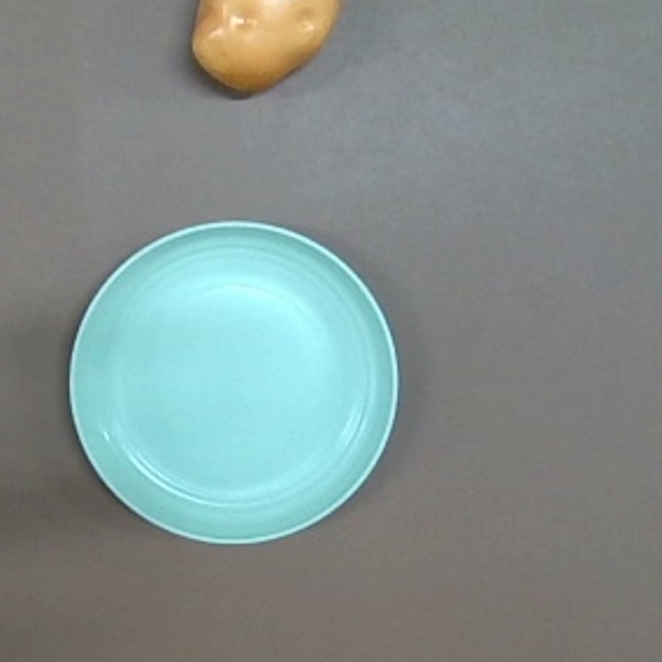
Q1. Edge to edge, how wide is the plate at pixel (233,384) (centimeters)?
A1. 20.2 centimeters.

